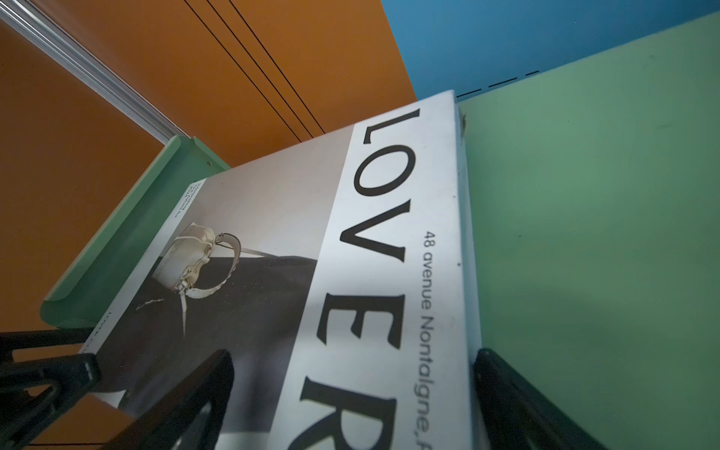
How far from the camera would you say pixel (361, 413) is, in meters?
0.075 m from the camera.

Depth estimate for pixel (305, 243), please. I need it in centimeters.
I'd estimate 12.9 cm.

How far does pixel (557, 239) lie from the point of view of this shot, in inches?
It's about 4.4 in away.

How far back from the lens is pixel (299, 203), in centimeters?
Somewhere near 15.2 cm.

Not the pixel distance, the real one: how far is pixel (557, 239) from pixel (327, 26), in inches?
I'd say 15.5 in.

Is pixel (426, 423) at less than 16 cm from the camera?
yep

